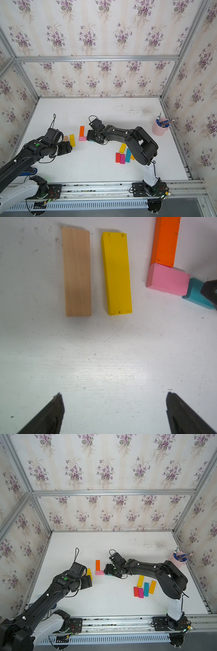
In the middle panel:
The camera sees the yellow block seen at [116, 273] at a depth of 153 mm.
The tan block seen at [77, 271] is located 129 mm from the end effector's fingertips.
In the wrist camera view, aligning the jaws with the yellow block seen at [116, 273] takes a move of 2 mm left and 74 mm up.
